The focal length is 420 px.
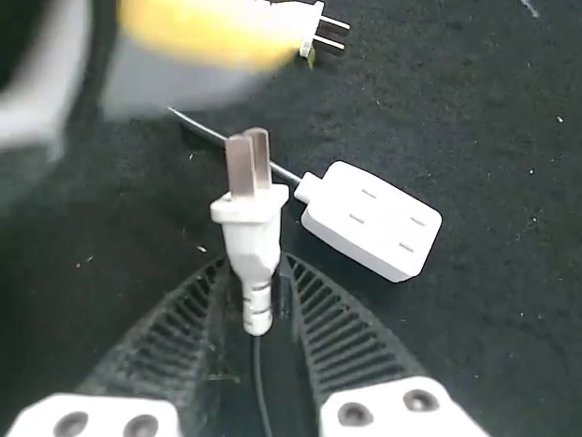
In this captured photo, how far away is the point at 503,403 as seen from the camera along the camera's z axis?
173 mm

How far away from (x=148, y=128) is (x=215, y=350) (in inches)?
4.43

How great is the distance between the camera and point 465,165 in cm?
20.2

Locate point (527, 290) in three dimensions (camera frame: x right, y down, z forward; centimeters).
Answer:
(10.4, 3.2, 19.0)

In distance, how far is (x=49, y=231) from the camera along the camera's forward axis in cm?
15.8

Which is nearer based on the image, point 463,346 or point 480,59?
point 463,346

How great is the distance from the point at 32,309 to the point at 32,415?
91 mm

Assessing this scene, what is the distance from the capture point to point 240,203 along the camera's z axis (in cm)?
11.3

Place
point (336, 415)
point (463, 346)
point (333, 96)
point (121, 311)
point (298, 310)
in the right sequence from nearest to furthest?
point (336, 415), point (298, 310), point (121, 311), point (463, 346), point (333, 96)

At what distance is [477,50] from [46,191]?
216mm

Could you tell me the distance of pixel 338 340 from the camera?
0.095 meters

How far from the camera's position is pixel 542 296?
0.191m

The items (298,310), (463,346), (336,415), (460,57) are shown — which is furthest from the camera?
(460,57)

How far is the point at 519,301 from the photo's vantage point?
18.8cm

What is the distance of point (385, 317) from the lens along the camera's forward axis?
0.174 m

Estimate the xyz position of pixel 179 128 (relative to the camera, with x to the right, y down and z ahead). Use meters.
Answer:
(-0.047, -0.038, 0.179)

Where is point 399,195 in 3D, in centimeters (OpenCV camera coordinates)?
(4.2, -0.9, 16.7)

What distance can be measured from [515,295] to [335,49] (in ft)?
0.450

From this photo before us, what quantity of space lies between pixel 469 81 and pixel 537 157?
0.051 m

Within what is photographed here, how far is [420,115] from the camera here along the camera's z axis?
0.672 ft

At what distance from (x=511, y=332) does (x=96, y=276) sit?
0.555ft

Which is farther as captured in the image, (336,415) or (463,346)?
(463,346)

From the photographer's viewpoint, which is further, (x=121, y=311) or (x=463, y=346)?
(x=463, y=346)
